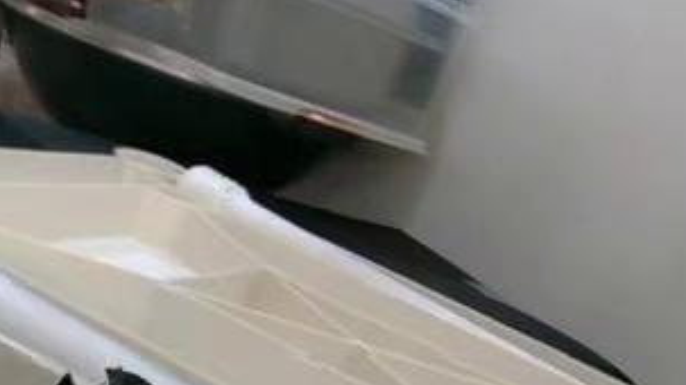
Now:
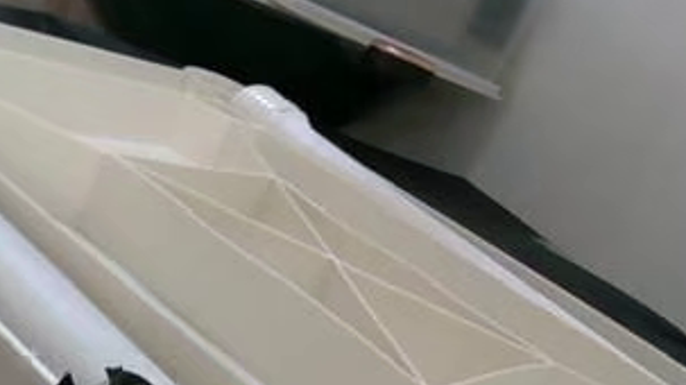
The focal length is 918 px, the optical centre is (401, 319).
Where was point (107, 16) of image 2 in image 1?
[49, 101]
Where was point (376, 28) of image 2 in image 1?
[303, 98]
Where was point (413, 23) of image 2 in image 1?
[338, 91]
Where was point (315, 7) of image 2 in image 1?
[244, 84]
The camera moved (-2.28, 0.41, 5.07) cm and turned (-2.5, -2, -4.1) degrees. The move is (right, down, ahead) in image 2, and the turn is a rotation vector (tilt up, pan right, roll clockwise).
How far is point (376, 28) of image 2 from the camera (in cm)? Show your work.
Match in image 1: (303, 98)
Lens distortion: small
Corrected for the turn = (303, 98) rotated by (2.5, 2, 4.1) degrees = (352, 50)
Parallax in x = 352 - 376 = -24 px
Pixels from centre = 352 - 401 = -49 px
Depth = (focal length * move right - pixels from centre * move ahead) / parallax = (918 * (-2.28) - (-49) * 5.07) / (-24) = (-2093.04 - (-248.43)) / (-24) = -1844.61 / (-24) = 76.9 cm
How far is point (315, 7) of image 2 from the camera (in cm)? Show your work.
Match in image 1: (244, 84)
Lens distortion: small
Corrected for the turn = (244, 84) rotated by (2.5, 2, 4.1) degrees = (294, 33)
Parallax in y = 33 - 7 = 26 px
Pixels from centre = 33 - 319 = -286 px
Depth = (focal length * move down - pixels from centre * move ahead) / parallax = (918 * 0.41 - (-286) * 5.07) / 26 = (376.38 - (-1450.02)) / 26 = 1826.4 / 26 = 70.2 cm
